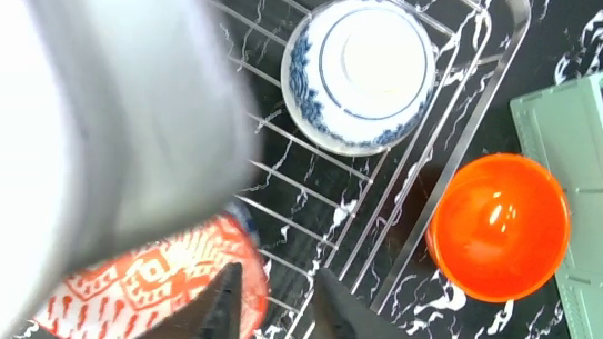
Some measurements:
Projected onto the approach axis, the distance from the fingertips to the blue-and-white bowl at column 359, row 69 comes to 7 inches.
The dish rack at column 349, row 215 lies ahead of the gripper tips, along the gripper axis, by 6 inches.
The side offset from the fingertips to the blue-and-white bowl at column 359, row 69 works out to 2 inches to the right.
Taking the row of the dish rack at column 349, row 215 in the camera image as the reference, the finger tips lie below it.
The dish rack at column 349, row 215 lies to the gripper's right.
